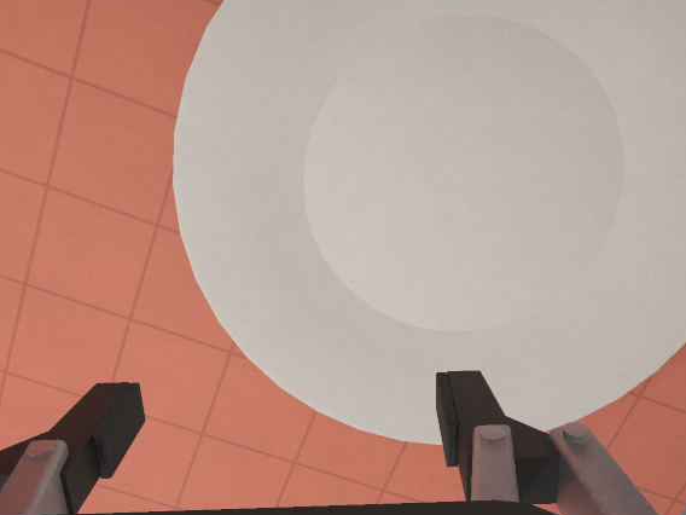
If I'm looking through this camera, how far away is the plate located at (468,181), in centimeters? 30.8 centimeters.
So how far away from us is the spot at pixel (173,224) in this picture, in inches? 12.8 inches.
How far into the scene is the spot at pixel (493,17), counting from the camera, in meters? 0.283 meters.
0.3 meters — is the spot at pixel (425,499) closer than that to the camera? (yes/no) No.
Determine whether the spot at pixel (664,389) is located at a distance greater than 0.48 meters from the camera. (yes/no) No.
